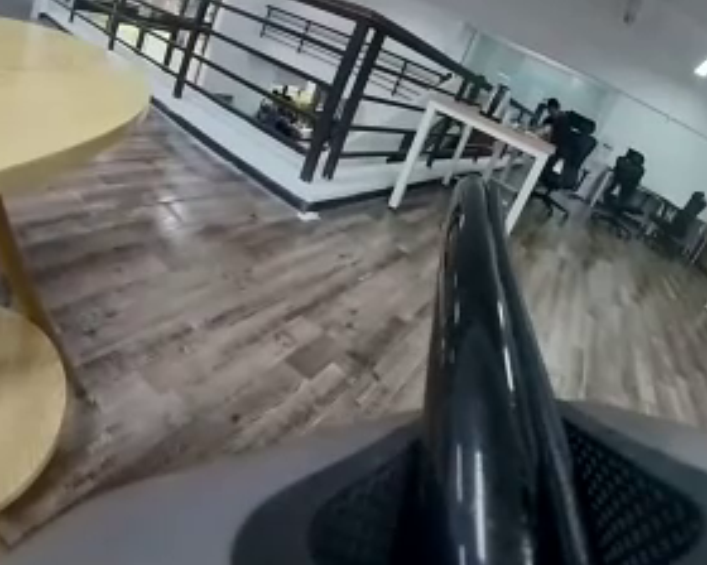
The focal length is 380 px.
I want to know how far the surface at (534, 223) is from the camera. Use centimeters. about 321 centimeters
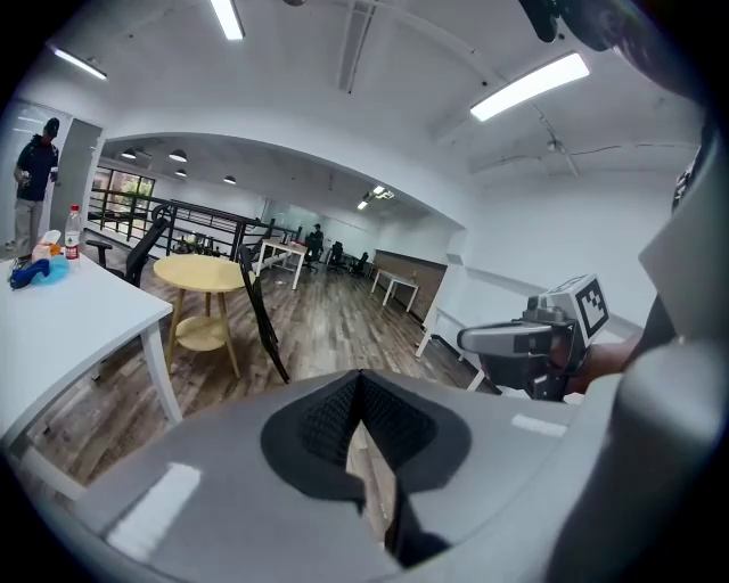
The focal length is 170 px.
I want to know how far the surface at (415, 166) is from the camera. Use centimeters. about 230 centimeters
